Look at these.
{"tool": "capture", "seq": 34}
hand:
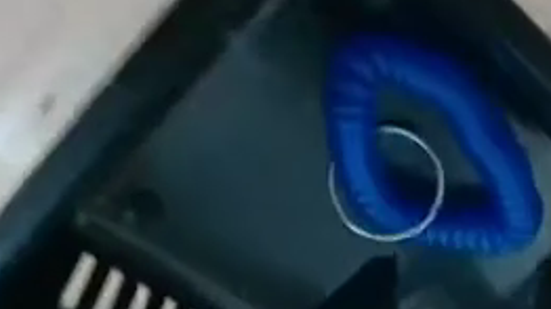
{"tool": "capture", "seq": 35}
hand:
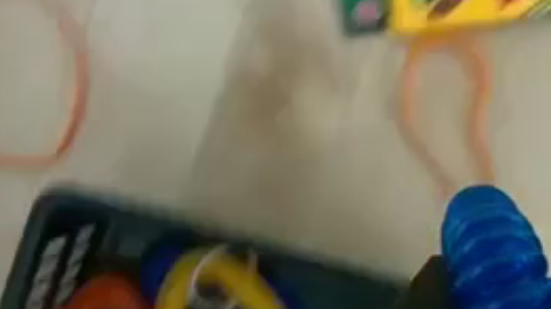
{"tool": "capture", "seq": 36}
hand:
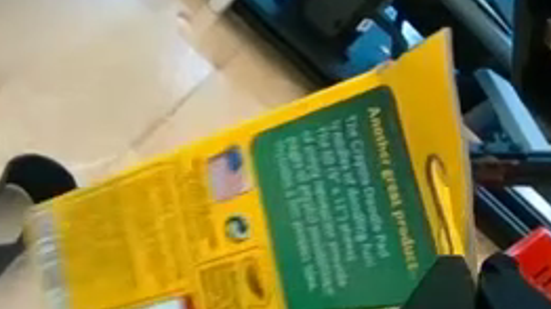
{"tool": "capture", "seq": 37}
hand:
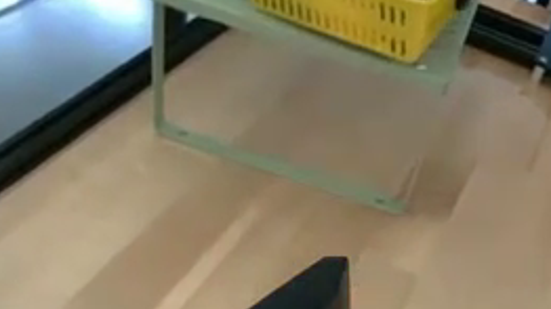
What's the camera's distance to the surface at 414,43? 46.5 cm
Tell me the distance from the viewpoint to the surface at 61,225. 53.6 cm
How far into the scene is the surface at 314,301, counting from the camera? 8.7 cm
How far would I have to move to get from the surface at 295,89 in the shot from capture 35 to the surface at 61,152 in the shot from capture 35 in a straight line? 8.0 cm
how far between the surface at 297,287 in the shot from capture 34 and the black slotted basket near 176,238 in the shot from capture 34 3.0 cm
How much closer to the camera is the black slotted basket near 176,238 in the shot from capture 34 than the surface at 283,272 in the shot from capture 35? 8.1 cm
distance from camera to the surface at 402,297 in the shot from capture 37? 51.5 cm
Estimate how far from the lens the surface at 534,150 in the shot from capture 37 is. 68.1 cm
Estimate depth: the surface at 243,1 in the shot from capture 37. 52.5 cm
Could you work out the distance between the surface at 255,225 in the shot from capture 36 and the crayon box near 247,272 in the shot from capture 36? 0.9 cm
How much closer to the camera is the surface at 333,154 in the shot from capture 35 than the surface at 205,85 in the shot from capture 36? 11.5 cm
